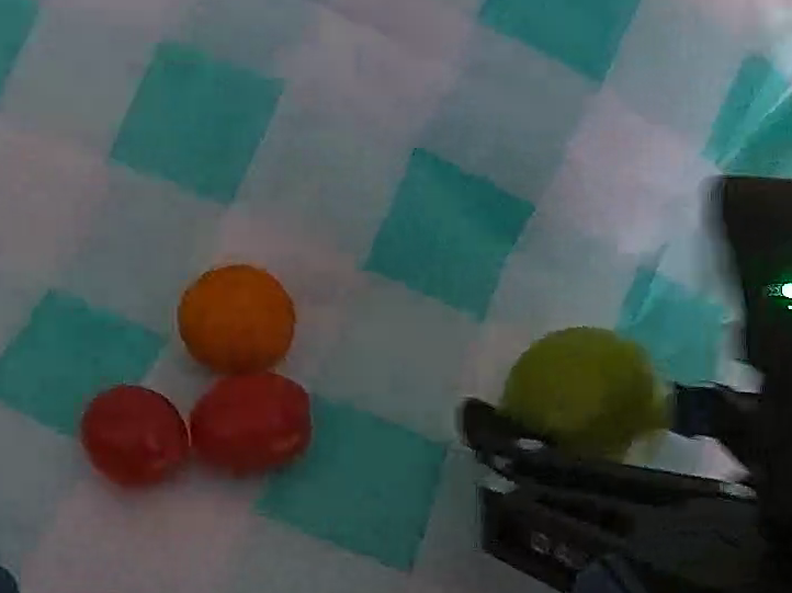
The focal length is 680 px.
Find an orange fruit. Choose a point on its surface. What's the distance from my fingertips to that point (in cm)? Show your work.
Where the fingertips would meet: at (297, 558), depth: about 13.1 cm
Orange fruit: at (237, 318), depth: about 21.8 cm
Ahead = object depth - fingertip depth = 21.8 - 13.1 = 8.7 cm
Right of the fingertips: about -2.0 cm
Down from the fingertips: about -5.6 cm
Straight-line distance = sqrt(ahead^2 + right^2 + down^2) = sqrt(8.7^2 + (-2.0)^2 + (-5.6)^2) = 10.5 cm
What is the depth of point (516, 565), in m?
0.185
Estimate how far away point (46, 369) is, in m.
0.227
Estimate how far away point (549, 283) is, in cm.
26.0
